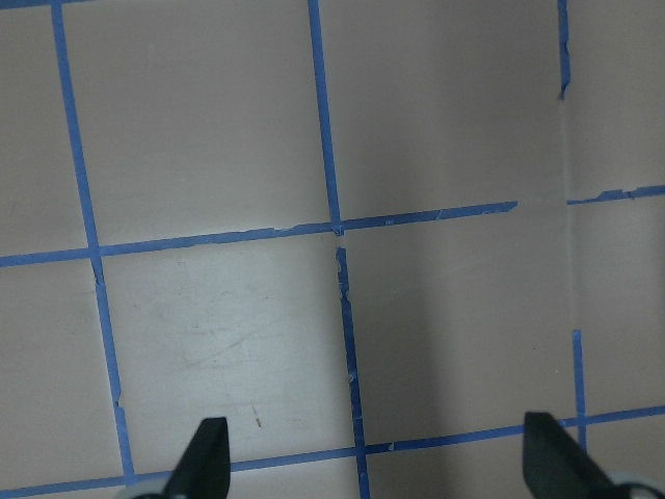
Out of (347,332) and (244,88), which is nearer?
(244,88)

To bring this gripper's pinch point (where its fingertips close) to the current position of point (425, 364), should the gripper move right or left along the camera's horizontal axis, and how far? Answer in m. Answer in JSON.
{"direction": "right", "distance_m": 0.081}

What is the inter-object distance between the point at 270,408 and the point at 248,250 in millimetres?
167

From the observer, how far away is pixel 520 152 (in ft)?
1.60

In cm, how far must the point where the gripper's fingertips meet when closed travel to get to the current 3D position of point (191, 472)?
6.6

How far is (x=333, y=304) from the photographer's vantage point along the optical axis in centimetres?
49.4

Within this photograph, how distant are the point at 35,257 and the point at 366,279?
0.33 metres

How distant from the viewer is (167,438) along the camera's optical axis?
0.50 m

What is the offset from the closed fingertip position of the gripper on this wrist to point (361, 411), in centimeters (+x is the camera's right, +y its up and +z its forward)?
(1.3, -11.3, 34.7)

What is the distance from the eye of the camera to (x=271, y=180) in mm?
478

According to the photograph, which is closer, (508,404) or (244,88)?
(244,88)

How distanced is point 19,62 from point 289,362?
0.39 meters

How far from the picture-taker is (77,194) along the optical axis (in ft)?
1.54

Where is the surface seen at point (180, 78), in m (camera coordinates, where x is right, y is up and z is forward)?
(-0.151, 0.164, 0.463)

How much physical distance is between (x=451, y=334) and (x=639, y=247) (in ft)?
0.72

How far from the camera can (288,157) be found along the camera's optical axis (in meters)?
0.48

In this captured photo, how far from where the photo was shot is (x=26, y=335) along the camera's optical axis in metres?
0.48

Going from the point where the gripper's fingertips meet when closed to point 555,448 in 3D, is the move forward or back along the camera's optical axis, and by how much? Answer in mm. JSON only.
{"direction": "back", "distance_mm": 37}

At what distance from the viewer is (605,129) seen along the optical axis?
1.612ft

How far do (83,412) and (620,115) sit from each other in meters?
0.63

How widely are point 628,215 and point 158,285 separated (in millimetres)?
490

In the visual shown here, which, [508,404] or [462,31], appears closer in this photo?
[462,31]

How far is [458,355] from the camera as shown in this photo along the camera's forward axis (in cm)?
50.7

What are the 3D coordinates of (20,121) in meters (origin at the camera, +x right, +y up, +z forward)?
(-0.303, 0.122, 0.458)

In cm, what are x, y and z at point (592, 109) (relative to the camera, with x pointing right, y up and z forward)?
(26.0, 14.2, 48.9)
